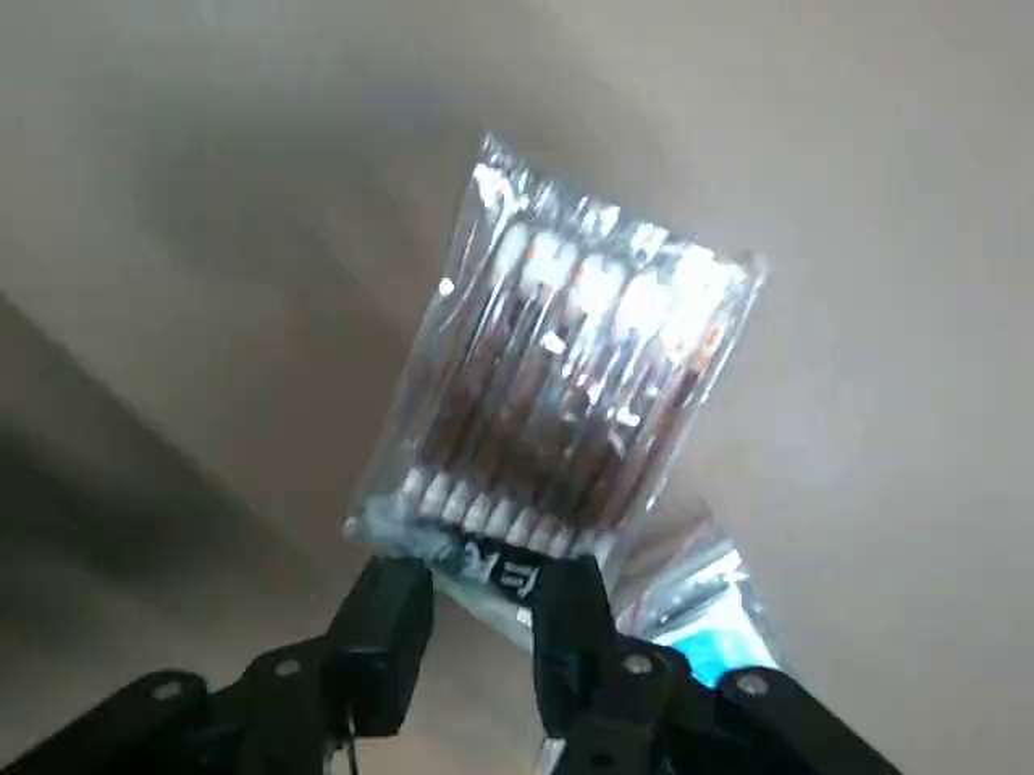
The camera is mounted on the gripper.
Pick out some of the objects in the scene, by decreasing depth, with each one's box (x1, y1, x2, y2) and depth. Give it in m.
1. clear plastic bag: [617, 520, 785, 688]; 0.174 m
2. clear plastic bag: [346, 136, 763, 623]; 0.156 m

